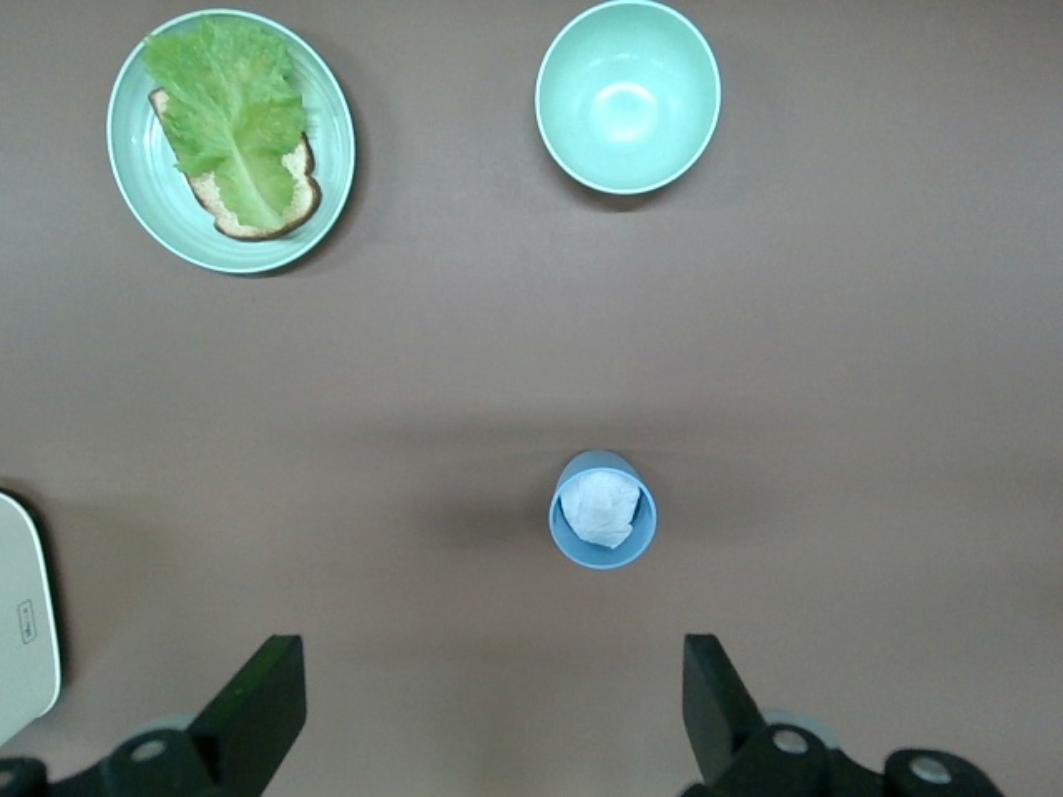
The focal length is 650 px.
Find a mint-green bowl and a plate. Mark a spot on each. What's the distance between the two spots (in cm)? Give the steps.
Mint-green bowl: pixel (628, 75), depth ≈ 50.3 cm
Plate: pixel (156, 191), depth ≈ 53.2 cm
Difference in the image plane ≈ 39.7 cm
Depth difference = 53.2 − 50.3 = 2.9 cm
Total distance = √(difference in the image plane² + depth difference²) = √(39.7² + 2.9²) = 39.8 cm
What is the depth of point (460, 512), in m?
0.586
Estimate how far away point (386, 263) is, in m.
0.548
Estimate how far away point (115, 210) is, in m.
0.546
